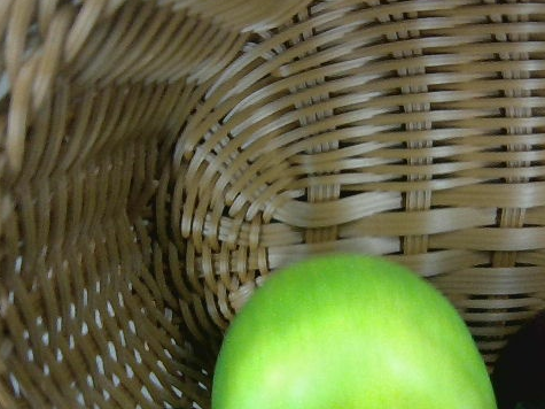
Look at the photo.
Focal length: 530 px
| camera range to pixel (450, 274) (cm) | 18.8 |
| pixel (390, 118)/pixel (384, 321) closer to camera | pixel (384, 321) |
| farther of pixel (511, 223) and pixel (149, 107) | pixel (511, 223) |
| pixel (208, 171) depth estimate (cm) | 17.7 |
